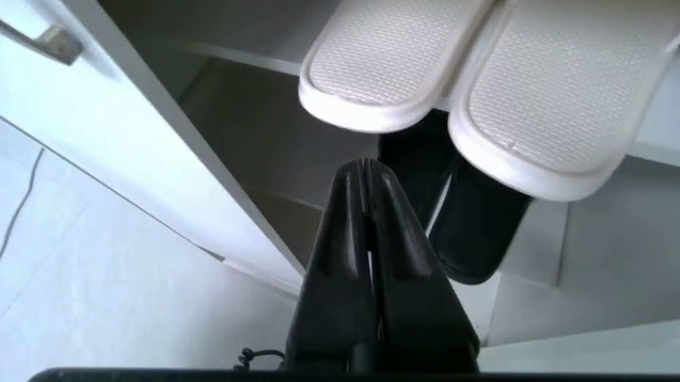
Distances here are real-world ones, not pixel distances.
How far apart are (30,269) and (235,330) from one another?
0.609 m

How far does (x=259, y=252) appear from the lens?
1.827ft

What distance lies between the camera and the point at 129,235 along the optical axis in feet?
2.912

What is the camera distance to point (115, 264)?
33.70 inches

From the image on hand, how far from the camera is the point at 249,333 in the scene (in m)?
0.733

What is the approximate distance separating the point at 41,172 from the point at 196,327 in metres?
0.744

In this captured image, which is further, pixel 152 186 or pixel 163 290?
pixel 163 290

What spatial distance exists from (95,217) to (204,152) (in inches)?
32.56

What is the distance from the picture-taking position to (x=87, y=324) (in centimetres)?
80.3

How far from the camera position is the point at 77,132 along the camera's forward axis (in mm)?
381

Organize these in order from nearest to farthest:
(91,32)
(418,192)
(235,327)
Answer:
1. (91,32)
2. (418,192)
3. (235,327)

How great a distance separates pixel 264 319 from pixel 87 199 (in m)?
0.645

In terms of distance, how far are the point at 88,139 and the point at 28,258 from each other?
2.592 ft

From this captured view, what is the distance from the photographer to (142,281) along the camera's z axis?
824 mm

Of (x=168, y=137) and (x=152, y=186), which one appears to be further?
(x=152, y=186)

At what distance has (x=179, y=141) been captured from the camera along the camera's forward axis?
290 mm

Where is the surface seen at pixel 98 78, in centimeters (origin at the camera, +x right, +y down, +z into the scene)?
(-17.4, -8.1, 24.6)

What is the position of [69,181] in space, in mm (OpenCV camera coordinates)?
(-791, -27, 1000)

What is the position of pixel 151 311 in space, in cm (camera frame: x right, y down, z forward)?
(-43.4, 27.6, 78.8)

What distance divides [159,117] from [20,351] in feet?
3.037

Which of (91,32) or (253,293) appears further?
(253,293)

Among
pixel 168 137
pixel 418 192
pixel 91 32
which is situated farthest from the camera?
pixel 418 192

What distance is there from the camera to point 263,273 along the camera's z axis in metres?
0.684
